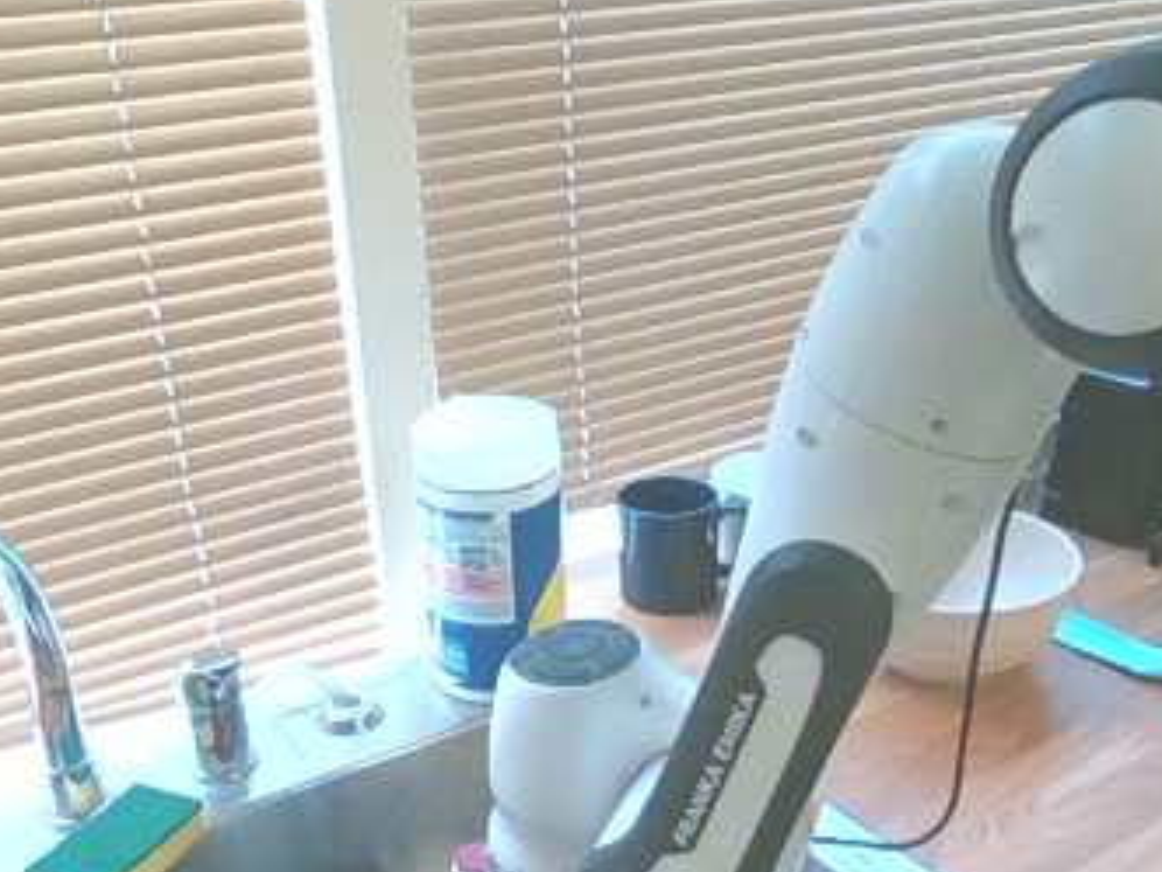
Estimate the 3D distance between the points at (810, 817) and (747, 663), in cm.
18.2
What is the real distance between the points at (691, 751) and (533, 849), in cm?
20.0
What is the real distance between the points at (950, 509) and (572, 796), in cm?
26.8
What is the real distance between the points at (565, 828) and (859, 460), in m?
0.287
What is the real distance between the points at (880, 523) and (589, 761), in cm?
23.2
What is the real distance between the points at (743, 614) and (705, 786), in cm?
7.8
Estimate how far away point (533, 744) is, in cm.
70.0
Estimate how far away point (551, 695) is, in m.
0.689
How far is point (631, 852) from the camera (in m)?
0.588
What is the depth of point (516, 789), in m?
0.718
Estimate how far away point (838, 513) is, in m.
0.532
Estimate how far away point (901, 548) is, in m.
0.532
